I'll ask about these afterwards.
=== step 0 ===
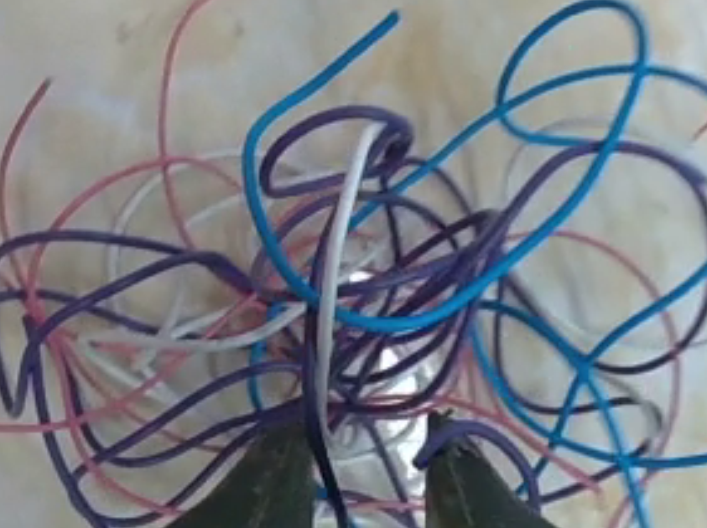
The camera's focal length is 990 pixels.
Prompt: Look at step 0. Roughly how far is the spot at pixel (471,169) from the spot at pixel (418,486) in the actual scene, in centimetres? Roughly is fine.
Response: Around 7 centimeters.

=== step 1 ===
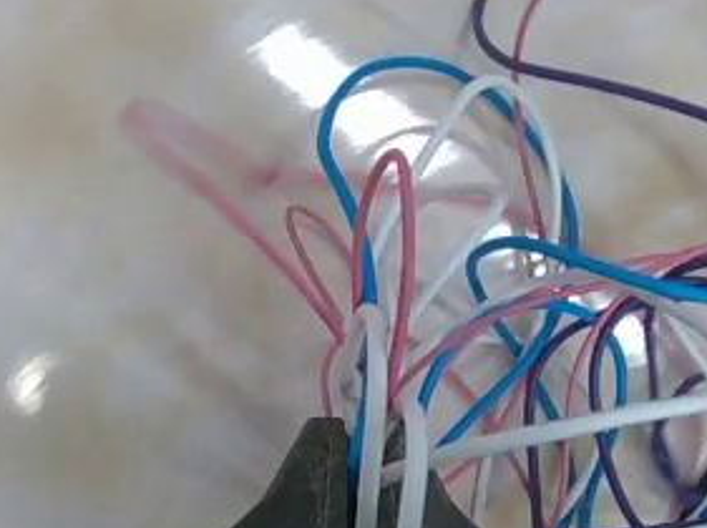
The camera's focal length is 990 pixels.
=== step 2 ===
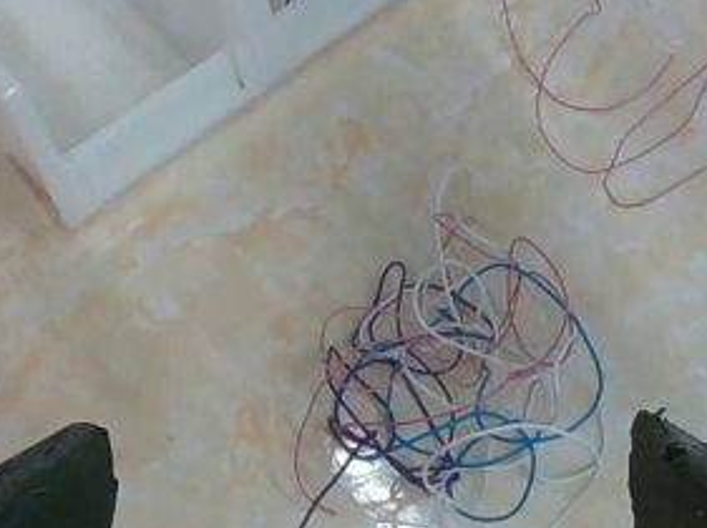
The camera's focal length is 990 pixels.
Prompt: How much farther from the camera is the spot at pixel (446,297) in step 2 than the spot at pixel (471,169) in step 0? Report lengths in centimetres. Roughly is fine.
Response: 26 centimeters.

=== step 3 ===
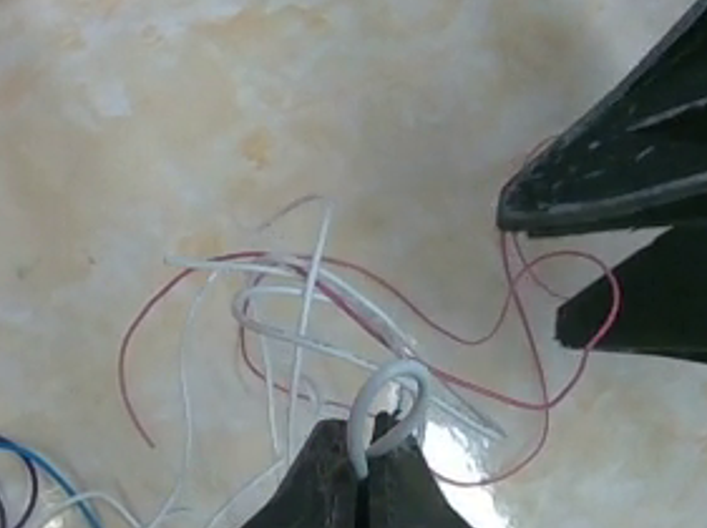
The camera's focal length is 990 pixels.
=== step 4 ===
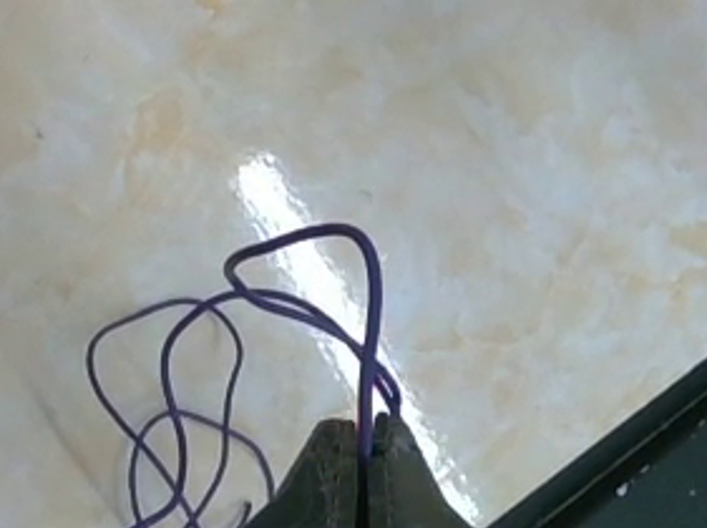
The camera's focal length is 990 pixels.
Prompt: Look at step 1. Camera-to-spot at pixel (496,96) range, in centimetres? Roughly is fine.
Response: Around 18 centimeters.

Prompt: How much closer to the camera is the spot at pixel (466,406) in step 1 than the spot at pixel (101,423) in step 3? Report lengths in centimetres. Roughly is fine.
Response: 16 centimeters.

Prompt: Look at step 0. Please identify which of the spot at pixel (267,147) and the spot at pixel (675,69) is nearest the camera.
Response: The spot at pixel (267,147).

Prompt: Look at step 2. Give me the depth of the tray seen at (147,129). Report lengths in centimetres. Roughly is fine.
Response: Around 43 centimeters.

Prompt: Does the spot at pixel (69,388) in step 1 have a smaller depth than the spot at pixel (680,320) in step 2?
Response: Yes.

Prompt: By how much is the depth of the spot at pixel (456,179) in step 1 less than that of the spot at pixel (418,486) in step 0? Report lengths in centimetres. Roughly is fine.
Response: 3 centimeters.

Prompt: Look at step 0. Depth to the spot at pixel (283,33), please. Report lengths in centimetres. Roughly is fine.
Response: Around 21 centimeters.

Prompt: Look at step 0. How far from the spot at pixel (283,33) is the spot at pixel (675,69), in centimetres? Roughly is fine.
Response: Around 10 centimeters.

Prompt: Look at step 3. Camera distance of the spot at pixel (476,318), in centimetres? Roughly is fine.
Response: Around 37 centimeters.

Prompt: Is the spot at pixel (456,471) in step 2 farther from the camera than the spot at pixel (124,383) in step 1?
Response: Yes.

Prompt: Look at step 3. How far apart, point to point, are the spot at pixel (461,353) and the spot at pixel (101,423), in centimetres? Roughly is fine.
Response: Around 13 centimeters.

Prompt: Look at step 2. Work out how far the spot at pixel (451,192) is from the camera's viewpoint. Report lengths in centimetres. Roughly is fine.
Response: Around 51 centimeters.

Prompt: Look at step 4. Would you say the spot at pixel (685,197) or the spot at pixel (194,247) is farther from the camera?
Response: The spot at pixel (685,197).

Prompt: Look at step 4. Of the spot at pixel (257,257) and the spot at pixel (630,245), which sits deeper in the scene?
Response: The spot at pixel (630,245).

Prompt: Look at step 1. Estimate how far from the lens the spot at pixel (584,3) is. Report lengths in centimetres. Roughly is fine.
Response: Around 18 centimeters.

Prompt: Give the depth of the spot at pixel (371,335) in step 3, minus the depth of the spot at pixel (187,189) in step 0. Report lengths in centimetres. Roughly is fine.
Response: 16 centimeters.

